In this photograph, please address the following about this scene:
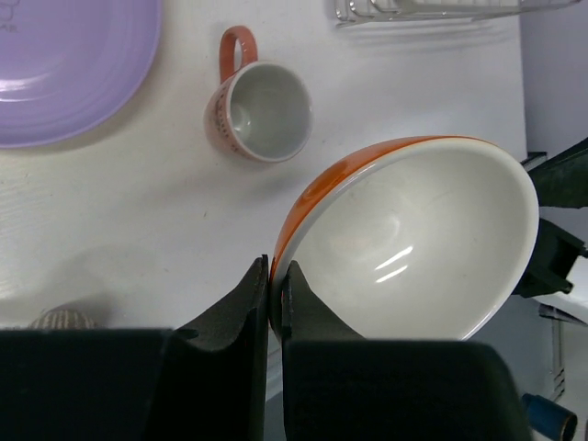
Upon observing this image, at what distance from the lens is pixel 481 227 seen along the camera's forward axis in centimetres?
16.3

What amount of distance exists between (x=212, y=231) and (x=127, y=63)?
0.150 m

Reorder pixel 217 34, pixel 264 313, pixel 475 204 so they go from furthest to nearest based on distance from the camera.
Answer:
pixel 217 34 → pixel 475 204 → pixel 264 313

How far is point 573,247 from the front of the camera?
15.22 inches

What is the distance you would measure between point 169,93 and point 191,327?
10.40 inches

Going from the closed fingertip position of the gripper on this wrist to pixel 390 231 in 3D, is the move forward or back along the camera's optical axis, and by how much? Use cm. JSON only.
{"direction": "forward", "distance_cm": 3.2}

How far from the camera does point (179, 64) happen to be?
0.296m

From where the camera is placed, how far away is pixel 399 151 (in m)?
0.113

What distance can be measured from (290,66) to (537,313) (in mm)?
682

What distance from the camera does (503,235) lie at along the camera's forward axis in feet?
0.518

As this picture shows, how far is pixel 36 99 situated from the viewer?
239 mm

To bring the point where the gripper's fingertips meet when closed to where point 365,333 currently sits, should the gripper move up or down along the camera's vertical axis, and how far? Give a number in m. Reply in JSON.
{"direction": "down", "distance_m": 0.037}

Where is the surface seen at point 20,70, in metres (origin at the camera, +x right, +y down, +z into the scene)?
(-0.179, -0.100, 0.234)

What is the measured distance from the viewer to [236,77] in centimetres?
23.4

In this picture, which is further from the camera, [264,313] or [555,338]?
[555,338]

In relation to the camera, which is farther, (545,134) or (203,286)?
(545,134)

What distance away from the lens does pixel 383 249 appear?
0.185 m

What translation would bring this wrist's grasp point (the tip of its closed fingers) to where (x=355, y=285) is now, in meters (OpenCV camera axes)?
(0.038, 0.014, 0.036)

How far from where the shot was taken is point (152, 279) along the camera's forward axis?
30.9 cm

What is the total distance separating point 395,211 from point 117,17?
23.9cm

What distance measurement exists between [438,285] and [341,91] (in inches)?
10.49

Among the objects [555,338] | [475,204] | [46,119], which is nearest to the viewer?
[475,204]

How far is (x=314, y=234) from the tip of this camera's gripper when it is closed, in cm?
3.0

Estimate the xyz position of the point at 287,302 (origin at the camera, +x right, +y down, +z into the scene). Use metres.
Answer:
(-0.002, 0.022, 0.098)

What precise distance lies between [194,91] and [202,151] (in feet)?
0.165

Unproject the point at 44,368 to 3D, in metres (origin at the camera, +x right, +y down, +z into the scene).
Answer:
(-0.022, 0.013, 0.031)

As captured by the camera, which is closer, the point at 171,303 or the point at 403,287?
the point at 403,287
